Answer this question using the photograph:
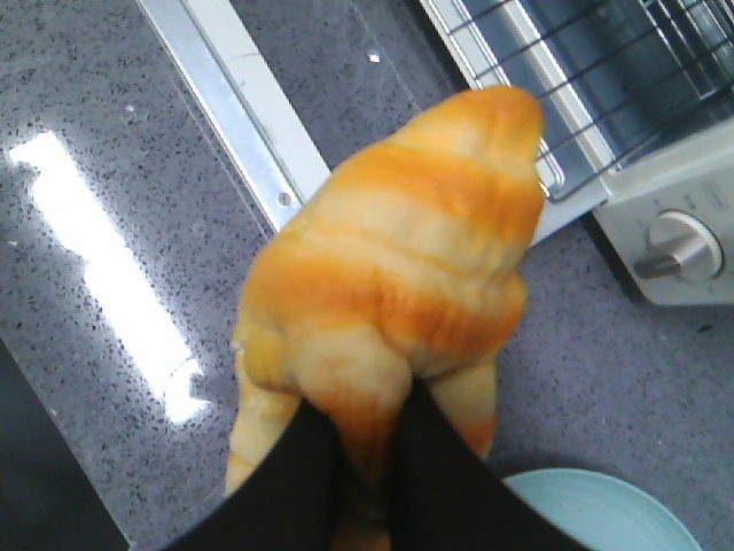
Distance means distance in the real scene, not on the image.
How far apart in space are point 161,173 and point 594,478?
27.9 cm

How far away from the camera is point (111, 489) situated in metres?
0.273

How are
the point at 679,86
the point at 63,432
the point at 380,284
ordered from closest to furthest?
the point at 380,284
the point at 63,432
the point at 679,86

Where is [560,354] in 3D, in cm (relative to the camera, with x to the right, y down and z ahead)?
(11.1, 5.3, 33.2)

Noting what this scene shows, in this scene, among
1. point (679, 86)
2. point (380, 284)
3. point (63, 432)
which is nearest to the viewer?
point (380, 284)

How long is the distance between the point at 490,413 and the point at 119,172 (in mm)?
243

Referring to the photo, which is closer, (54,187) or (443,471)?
(443,471)

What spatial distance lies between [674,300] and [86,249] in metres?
0.299

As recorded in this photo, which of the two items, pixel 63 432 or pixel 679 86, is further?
pixel 679 86

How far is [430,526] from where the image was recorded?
65 millimetres

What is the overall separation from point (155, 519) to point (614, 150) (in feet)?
0.980

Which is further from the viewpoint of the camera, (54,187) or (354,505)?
(54,187)

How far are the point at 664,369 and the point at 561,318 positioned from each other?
0.072m

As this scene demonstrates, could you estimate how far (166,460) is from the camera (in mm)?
279

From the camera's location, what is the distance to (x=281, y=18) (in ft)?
1.046

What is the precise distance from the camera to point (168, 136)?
0.296 metres

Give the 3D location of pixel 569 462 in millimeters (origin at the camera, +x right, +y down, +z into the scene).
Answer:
(113, 114, 324)

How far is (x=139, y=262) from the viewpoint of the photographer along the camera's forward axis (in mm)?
286

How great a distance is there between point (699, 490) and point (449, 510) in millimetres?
342

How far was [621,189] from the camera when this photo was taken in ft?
0.960

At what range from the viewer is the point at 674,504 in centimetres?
33.1

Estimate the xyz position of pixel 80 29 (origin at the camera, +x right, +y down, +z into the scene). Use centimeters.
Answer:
(-15.1, -12.1, 29.4)

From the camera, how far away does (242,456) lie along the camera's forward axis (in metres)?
0.112
